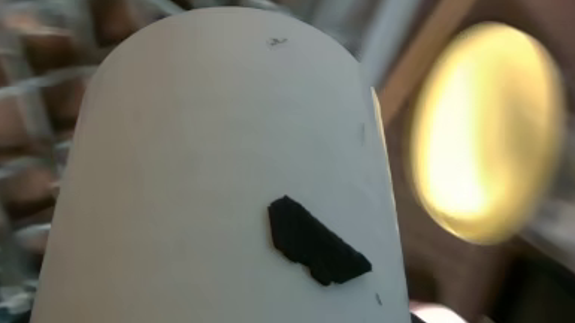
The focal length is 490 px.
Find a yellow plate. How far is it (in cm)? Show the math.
Location: (489, 111)
Opposite edges: (461, 236), (513, 28)
Span in the image = √((513 - 461)² + (236 - 28)²) = 214 px
Real span ≈ 18.6 cm
Depth = focal length · real span / span in the image = 490 · 18.6 / 214 = 42.6 cm
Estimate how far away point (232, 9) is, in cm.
9.0
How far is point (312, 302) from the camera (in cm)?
6.6
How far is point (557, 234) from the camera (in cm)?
49.2
